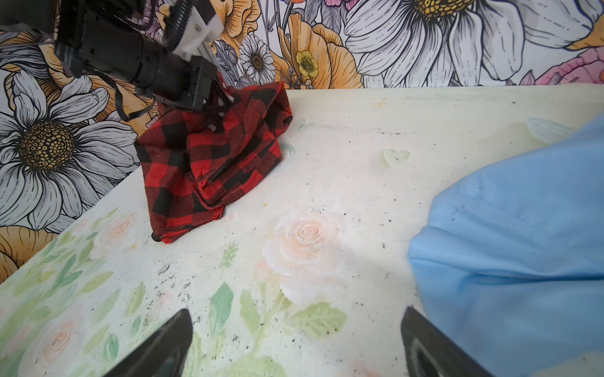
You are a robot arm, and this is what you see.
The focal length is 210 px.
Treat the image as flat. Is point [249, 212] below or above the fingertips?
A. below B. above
B. above
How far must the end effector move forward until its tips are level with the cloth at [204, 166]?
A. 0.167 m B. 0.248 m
B. 0.248 m
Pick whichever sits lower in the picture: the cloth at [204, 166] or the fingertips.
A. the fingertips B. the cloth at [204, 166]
A. the fingertips
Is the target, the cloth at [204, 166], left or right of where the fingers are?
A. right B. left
B. left
